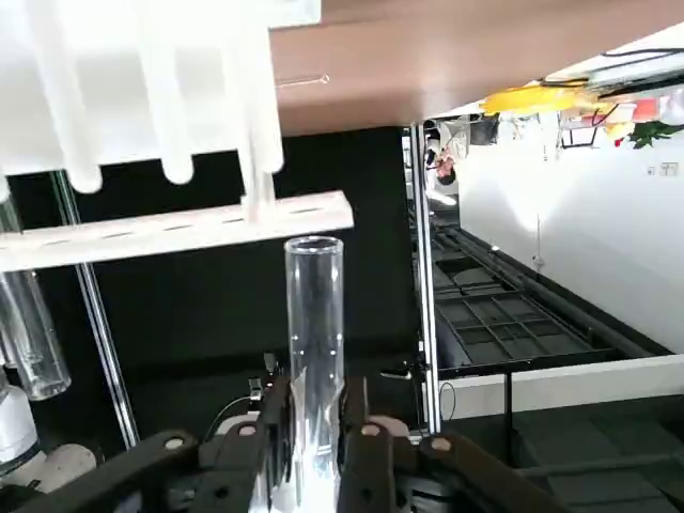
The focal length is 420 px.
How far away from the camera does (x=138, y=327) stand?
4.826ft

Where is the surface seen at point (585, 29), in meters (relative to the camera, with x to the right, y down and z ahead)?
(0.179, -0.173, 0.304)

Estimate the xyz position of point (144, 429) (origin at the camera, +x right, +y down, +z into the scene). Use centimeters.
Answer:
(-76.1, 63.8, 157.4)

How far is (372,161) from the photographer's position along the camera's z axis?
1.369 metres

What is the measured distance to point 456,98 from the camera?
2.327 ft

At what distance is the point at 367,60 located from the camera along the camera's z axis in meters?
0.328

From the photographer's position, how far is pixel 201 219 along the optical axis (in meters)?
0.167

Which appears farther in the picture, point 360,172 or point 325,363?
point 360,172

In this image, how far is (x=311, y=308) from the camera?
13.1 centimetres

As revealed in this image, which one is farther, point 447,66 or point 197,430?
point 197,430

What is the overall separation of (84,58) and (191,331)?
56.92 inches

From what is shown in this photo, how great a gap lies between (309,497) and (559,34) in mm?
356

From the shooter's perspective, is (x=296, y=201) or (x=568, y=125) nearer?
(x=296, y=201)

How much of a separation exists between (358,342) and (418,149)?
2.319ft

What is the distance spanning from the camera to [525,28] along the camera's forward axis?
0.281 meters

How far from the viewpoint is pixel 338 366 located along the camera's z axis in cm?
13.8

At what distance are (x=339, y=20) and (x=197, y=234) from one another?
6.13 inches
